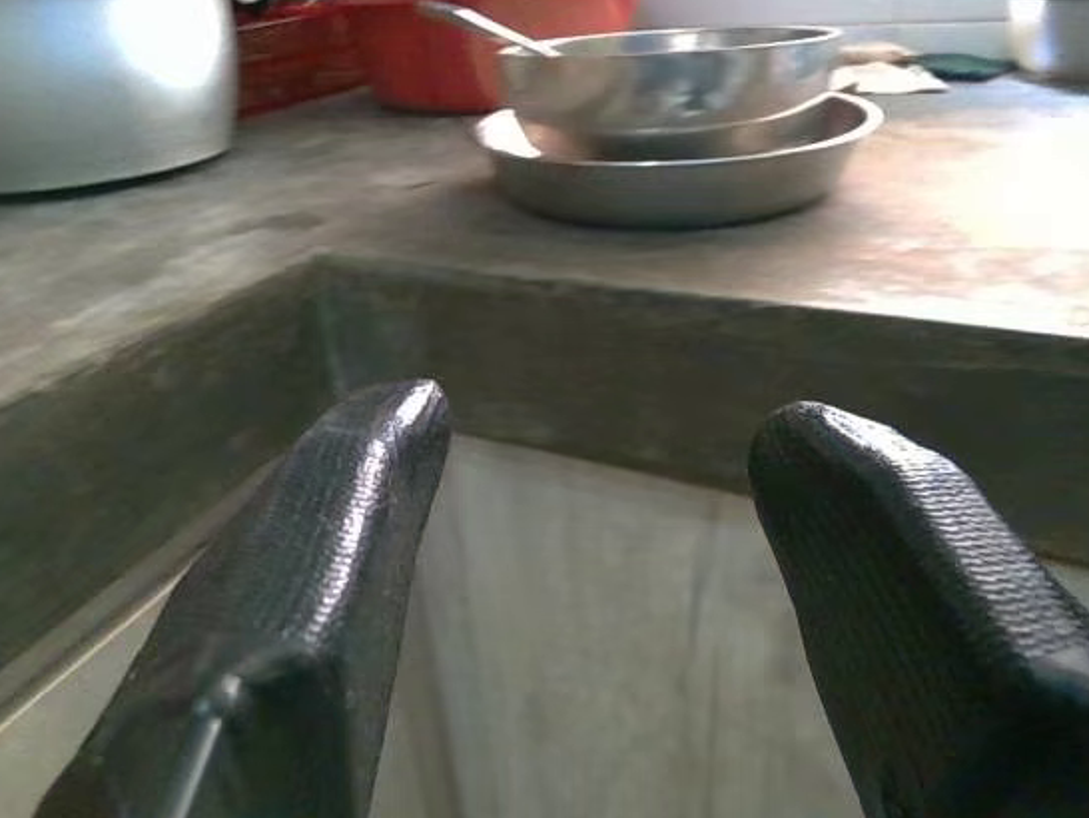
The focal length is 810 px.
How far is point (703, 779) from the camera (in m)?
0.409
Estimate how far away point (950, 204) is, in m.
0.338
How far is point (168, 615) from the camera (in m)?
0.060
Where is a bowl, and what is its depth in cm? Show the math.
Position in the image: (623, 90)
Edge pixels: (509, 107), (831, 65)
Size in the image = √((831 − 509)² + (107 − 65)²) = 325 px
True size ≈ 13.3 cm
Depth = focal length × true size / size in the image = 810 × 13.3 / 325 = 33.1 cm
